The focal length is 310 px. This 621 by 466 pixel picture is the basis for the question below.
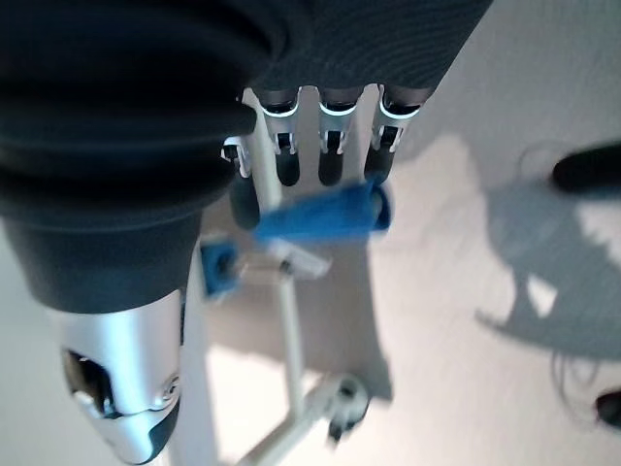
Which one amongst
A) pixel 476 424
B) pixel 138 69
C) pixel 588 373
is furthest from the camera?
pixel 476 424

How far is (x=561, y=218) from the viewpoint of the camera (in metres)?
0.472

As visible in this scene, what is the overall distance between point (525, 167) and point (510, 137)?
0.171 ft

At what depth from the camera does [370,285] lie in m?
0.642

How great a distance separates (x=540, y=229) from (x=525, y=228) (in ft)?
0.067

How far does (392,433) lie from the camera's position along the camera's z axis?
2.276ft

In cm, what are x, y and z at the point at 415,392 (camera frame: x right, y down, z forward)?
(25.3, 30.5, 64.8)

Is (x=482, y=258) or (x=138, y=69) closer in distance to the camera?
(x=138, y=69)

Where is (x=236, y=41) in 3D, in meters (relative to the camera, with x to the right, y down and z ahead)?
(-0.010, -0.036, 0.053)

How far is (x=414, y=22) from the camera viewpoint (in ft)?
0.245

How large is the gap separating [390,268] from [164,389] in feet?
1.838

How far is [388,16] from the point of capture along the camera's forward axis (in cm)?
7.2

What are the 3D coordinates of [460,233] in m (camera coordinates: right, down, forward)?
(0.290, -0.025, 0.542)

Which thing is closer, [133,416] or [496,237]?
[133,416]

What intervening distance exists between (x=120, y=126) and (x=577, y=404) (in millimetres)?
730

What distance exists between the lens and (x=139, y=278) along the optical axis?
0.071 m

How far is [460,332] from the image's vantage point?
22.80 inches

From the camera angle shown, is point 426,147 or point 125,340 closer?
point 125,340

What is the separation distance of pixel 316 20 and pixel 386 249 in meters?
0.569

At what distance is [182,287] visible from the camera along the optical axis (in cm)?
9.1

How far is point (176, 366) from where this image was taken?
105 millimetres

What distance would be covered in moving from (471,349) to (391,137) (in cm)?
56.5

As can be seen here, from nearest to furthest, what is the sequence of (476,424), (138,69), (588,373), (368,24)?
(138,69) → (368,24) → (588,373) → (476,424)
